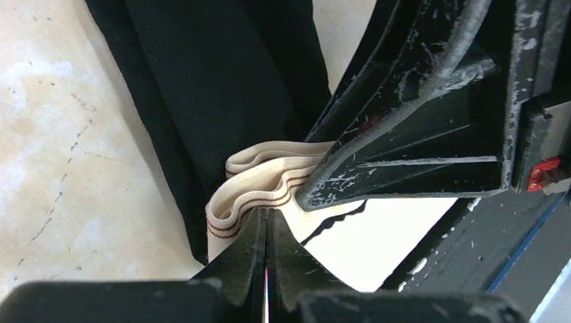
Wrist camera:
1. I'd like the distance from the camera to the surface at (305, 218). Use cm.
16.8 cm
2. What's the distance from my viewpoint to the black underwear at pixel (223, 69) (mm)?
155 mm
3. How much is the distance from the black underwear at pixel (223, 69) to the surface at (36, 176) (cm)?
8.2 cm
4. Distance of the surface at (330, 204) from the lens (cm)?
16.3 cm
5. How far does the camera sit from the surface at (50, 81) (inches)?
5.1 in
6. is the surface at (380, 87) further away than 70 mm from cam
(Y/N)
Y
